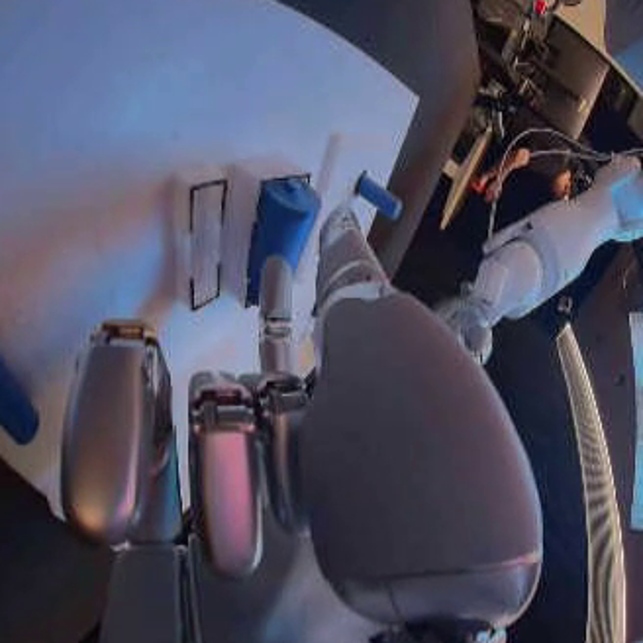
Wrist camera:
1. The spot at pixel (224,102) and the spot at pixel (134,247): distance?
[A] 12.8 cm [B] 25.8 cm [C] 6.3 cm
C
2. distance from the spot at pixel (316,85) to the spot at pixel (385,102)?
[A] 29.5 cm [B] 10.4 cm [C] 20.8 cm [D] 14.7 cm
B
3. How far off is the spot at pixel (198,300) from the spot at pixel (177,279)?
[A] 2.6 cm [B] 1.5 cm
B
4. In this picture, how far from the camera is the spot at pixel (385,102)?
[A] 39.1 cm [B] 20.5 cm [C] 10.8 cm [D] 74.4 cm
B
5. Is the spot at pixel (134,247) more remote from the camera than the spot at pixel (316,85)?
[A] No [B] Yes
A
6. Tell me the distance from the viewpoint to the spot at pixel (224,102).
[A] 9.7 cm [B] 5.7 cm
A
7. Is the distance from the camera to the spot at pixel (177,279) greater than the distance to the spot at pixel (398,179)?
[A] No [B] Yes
A
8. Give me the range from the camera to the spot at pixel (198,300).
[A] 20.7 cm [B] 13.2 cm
B
